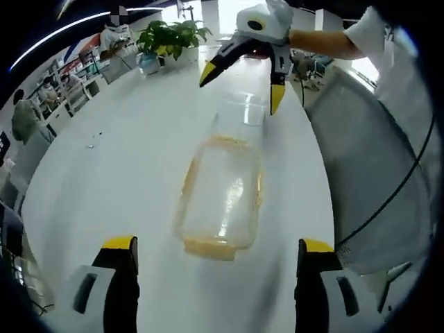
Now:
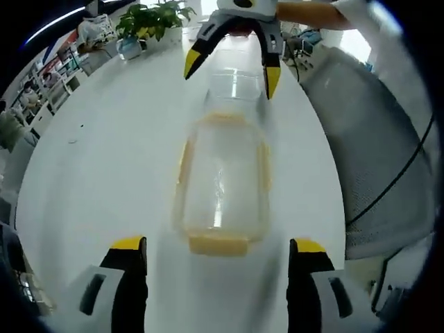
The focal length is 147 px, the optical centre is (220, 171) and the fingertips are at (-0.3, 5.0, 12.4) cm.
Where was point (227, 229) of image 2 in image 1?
[218, 238]
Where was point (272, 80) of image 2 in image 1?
[276, 99]
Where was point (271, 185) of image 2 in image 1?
[262, 203]
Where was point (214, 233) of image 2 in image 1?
[206, 240]
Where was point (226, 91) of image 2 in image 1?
[233, 117]
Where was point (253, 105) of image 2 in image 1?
[257, 130]
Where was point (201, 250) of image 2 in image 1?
[195, 255]
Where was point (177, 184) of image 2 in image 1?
[181, 196]
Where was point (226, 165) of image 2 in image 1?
[225, 183]
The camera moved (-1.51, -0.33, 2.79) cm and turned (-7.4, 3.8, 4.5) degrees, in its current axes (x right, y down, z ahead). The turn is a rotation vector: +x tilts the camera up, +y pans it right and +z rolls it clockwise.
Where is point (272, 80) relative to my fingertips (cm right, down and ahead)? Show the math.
Match in image 1: (276, 99)
Lens distortion: too large to triangulate
Depth ≈ 15.6 cm
Right of the camera ≈ 6.8 cm
Down from the camera ≈ -12.0 cm
Offset = (right, down, depth) - fingertips = (6.8, -12.0, 15.6) - (-0.3, 5.0, 12.4) = (7.1, -17.0, 3.2) cm
Would closing now pinch that exact spot? no
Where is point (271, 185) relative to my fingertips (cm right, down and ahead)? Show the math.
Match in image 1: (262, 203)
Lens distortion: small
Corrected for the turn = (262, 203) rotated by (7.4, -3.8, -4.5) degrees = (253, 180)
Shift in x = 253 - 271 = -18 px
Pixels from centre = 253 - 220 = 33 px
Depth = (focal length · move right - pixels from centre · move ahead) / shift = (147 · (-1.51) - 33 · 2.79) / (-18) = (-221.97 - 92.07) / (-18) = -314.04 / (-18) = 17.4 cm
Right of the camera ≈ 6.4 cm
Down from the camera ≈ 1.7 cm
Offset = (right, down, depth) - fingertips = (6.4, 1.7, 17.4) - (-0.3, 5.0, 12.4) = (6.7, -3.3, 5.0) cm
Would closing now pinch that exact spot? no
